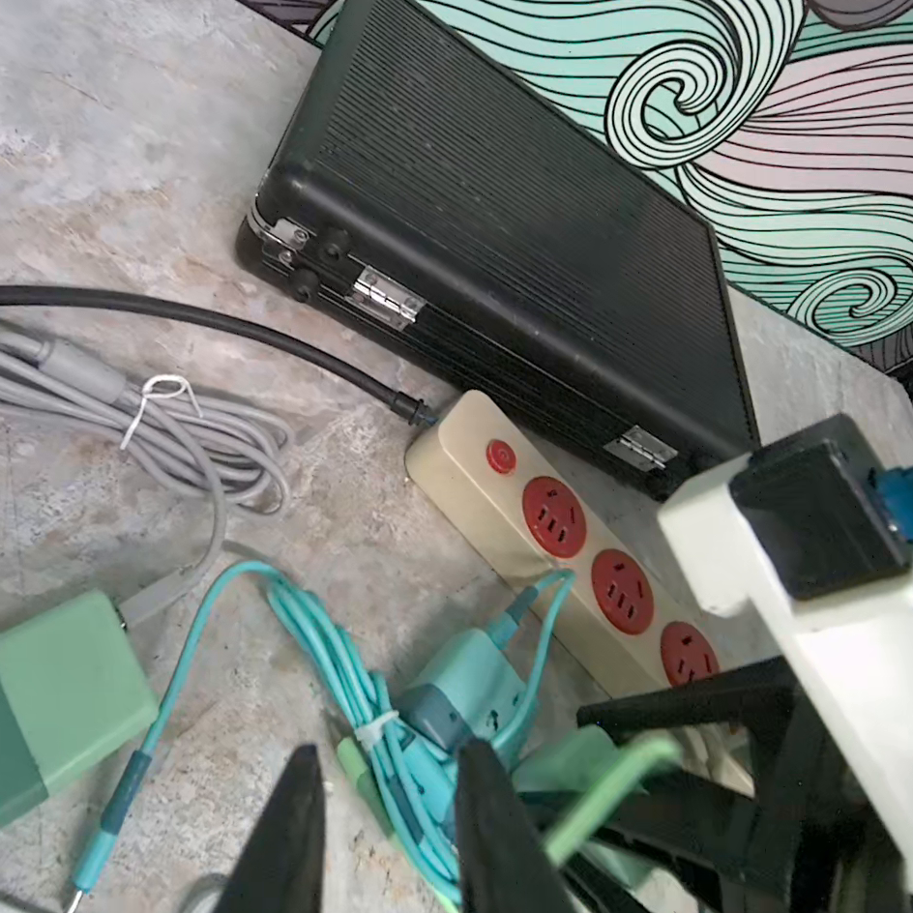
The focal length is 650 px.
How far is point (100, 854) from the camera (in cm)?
17.7
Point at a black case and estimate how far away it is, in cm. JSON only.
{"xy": [445, 216], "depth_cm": 30.6}
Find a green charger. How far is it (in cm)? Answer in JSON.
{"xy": [45, 695], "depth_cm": 17.2}
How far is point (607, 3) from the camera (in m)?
0.460
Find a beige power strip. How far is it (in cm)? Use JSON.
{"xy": [638, 642], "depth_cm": 28.9}
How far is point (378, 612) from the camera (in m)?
0.264
